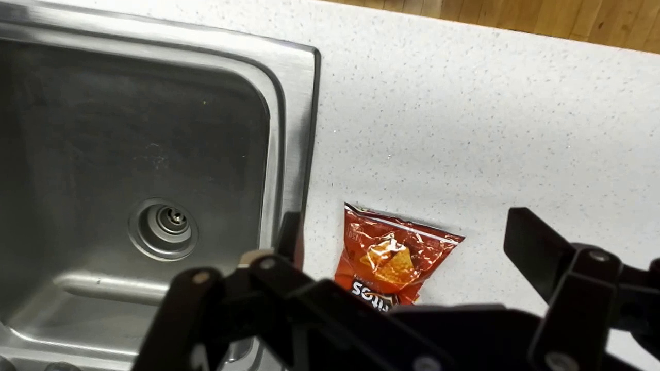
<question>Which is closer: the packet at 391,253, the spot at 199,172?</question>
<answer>the packet at 391,253</answer>
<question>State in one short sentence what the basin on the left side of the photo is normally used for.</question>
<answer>It is a sink, normally used for washing things such as dishes.</answer>
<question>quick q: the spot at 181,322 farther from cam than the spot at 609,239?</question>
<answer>no</answer>
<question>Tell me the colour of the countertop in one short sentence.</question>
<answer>The countertop is white with small speckles.</answer>
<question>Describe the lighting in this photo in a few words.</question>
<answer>Bright, with some reflections.</answer>
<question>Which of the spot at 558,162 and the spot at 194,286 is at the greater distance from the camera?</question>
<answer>the spot at 558,162</answer>
